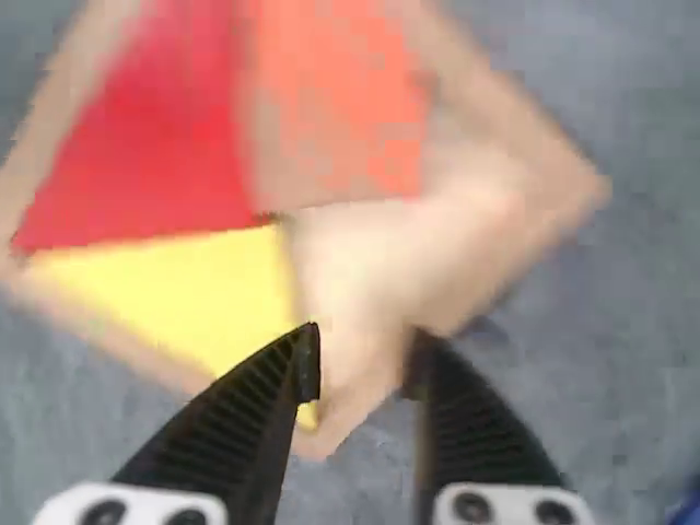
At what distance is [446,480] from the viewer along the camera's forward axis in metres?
0.079

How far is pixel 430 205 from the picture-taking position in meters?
0.139

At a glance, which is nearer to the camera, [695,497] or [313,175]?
[313,175]

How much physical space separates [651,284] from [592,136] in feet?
0.173

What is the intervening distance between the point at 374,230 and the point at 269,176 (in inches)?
1.30

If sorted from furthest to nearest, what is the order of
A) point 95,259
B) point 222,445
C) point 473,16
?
point 95,259
point 473,16
point 222,445

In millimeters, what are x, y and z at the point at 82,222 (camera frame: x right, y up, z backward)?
(-75, 10, -142)

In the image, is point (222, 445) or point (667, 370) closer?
point (222, 445)

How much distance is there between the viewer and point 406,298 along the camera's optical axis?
15.0cm

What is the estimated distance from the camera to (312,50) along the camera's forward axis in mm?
122

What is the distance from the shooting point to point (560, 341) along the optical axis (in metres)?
0.161

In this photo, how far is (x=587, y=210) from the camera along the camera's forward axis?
0.142 meters

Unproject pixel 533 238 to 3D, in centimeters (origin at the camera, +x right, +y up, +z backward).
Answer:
(5.4, 0.5, -14.3)

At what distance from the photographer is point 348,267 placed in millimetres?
147

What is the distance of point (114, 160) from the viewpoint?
0.135 m

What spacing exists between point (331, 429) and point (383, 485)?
42mm

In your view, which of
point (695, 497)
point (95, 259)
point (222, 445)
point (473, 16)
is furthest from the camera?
point (695, 497)

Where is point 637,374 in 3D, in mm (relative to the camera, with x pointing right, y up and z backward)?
(98, -39, -167)

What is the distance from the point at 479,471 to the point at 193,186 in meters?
0.101

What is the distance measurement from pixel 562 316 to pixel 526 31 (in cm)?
8.5

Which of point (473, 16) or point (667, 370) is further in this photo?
point (667, 370)

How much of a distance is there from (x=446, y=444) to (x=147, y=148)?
0.344 feet

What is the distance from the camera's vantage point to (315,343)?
0.118m
